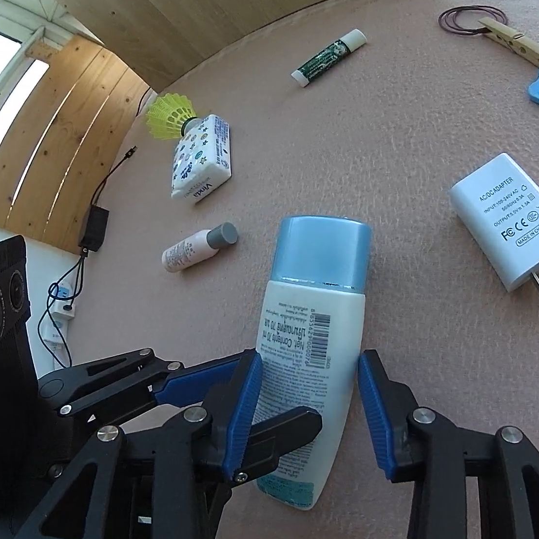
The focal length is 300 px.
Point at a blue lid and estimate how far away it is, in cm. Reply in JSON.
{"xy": [319, 251], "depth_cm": 11.5}
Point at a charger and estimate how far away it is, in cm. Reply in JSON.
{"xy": [519, 229], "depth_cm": 8.9}
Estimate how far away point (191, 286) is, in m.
0.22
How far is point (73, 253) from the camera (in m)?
0.46
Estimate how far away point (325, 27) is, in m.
0.23
